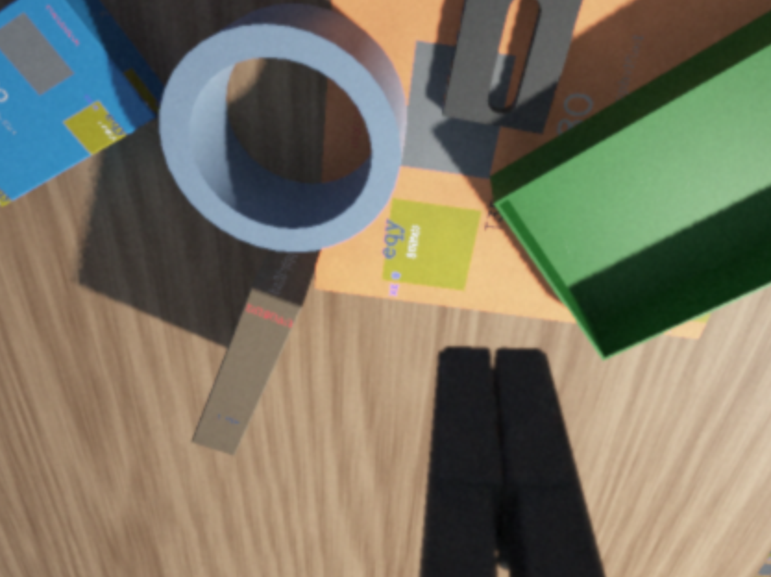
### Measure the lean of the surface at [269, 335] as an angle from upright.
90°

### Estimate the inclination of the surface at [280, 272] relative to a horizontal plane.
90°

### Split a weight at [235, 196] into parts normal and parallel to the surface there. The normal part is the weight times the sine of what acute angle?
1°

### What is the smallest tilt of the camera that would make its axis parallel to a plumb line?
36°

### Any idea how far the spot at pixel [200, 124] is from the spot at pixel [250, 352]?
10 centimetres

